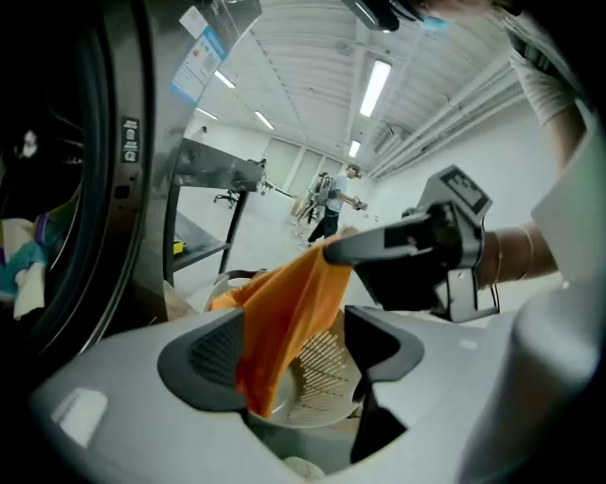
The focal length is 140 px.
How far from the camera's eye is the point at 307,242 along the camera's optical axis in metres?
2.779

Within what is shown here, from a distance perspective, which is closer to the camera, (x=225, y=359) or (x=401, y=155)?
(x=225, y=359)

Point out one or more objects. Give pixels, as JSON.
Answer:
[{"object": "cloth", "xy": [289, 322]}, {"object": "basket", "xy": [327, 379]}]

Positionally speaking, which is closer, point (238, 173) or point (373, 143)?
point (238, 173)

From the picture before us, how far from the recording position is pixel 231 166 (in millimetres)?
517

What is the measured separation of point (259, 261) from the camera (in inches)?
60.32

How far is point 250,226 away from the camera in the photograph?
2304 mm

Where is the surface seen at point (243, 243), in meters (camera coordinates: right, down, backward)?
(-0.710, 0.038, -1.724)

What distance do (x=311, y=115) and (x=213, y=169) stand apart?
13.461ft

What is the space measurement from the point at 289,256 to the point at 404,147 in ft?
10.529

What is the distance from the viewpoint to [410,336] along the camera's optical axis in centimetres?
3.9

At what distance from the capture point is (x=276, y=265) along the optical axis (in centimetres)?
160.6

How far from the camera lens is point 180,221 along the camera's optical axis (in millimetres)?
789

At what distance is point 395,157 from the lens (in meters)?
2.830

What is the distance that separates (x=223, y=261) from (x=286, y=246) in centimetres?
132.4

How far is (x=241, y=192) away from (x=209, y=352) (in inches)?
32.52

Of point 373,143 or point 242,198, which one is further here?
point 373,143

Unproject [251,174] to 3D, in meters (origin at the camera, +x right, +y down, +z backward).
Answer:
(-0.248, -0.336, -0.667)
